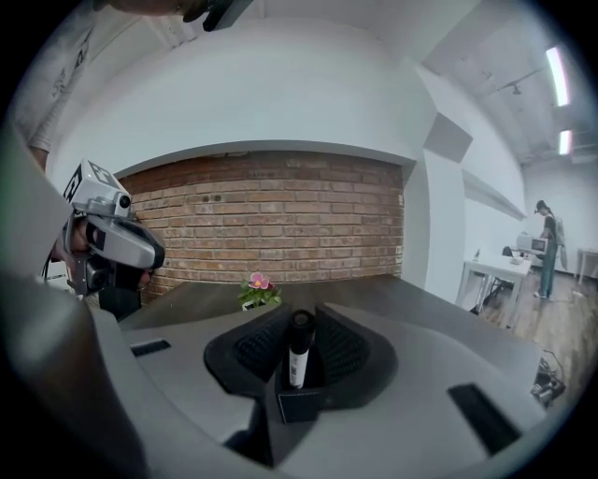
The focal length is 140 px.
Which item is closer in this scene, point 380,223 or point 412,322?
point 412,322

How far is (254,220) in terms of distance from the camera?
26.79 inches

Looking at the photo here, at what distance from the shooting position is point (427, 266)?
1.910 ft

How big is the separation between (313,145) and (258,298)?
2.138ft

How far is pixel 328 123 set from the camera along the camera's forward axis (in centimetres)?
54.3

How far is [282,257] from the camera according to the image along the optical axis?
704 millimetres

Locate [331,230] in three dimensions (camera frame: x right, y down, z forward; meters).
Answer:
(0.156, -0.028, 0.717)

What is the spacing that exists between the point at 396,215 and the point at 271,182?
0.742 meters

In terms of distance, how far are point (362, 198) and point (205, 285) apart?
3.146 feet

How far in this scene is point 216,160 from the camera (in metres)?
0.639

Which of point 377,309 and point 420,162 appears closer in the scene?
point 377,309

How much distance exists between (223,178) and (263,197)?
0.241 meters

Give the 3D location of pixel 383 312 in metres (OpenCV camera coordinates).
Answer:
(0.296, 0.273, 0.427)

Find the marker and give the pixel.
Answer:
(298, 360)

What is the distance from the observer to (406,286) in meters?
0.585

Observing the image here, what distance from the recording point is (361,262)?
744 millimetres

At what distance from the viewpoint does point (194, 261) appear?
66.1 cm

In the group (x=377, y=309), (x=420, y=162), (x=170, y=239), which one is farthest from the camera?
(x=170, y=239)
